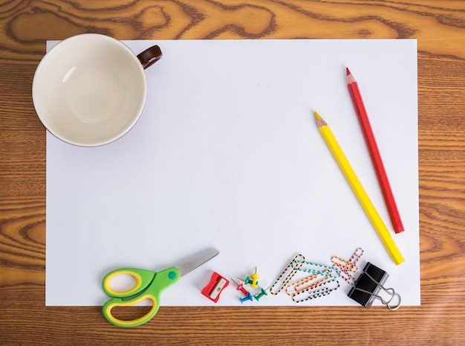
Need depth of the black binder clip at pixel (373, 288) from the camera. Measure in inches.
30.1

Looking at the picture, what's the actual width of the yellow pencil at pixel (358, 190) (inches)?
0.4

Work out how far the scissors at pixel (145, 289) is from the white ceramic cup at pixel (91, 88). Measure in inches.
8.8

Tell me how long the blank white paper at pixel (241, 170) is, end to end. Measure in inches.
16.6

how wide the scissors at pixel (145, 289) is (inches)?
2.1

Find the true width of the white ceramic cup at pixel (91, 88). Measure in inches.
4.7

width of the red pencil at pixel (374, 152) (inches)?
0.4

